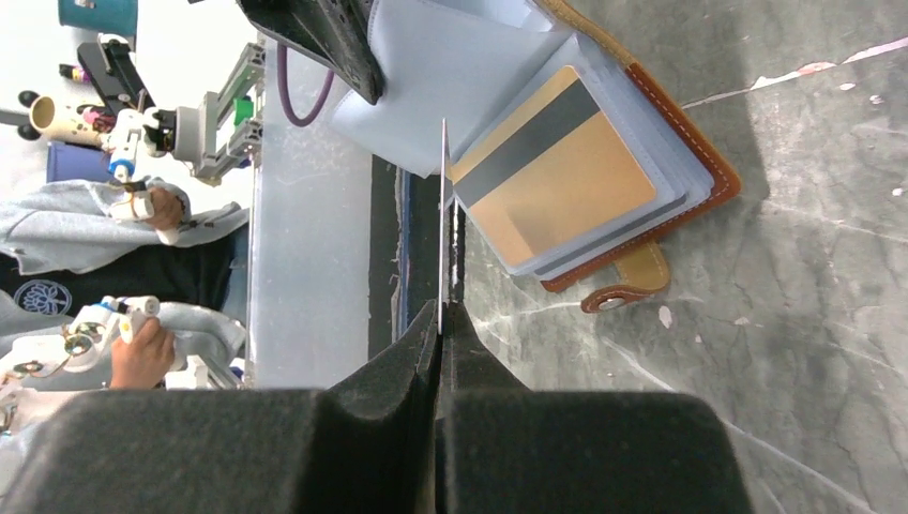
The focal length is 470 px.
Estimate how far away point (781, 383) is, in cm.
15.4
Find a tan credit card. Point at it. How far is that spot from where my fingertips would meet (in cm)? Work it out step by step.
Where the fingertips would meet: at (444, 313), depth ≈ 14.9 cm
Tan credit card: at (549, 179), depth ≈ 17.0 cm
Forward = object depth − fingertip depth = 17.0 − 14.9 = 2.1 cm
Right of the fingertips ≈ 3.8 cm
Down from the fingertips ≈ -4.6 cm
Straight-line distance = √(forward² + right² + down²) = √(2.1² + 3.8² + (-4.6)²) = 6.3 cm
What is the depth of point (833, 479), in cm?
14.2
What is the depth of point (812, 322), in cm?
14.8
